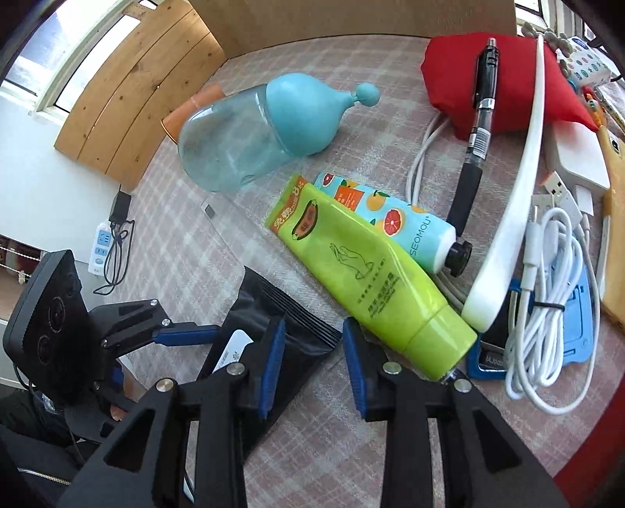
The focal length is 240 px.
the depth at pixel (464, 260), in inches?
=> It's about 3.5 in away.
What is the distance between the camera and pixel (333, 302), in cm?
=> Maybe 13.8 cm.
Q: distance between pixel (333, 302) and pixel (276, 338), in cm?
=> Best guess: 4.8 cm.
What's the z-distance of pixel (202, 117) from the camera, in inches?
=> It's roughly 5.5 in from the lens.
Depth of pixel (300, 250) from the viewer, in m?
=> The depth is 0.146 m.
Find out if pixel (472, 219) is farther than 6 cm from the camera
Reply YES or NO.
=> YES
